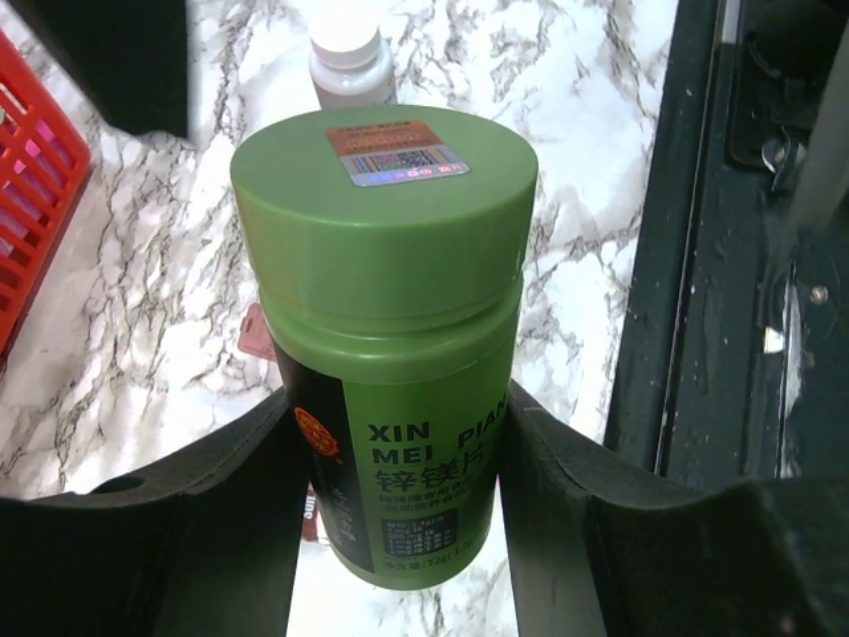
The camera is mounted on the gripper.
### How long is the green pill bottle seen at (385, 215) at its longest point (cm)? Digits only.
10.5

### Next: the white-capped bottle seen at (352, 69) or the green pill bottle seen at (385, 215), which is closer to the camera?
green pill bottle

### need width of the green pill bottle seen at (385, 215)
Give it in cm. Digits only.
4.4

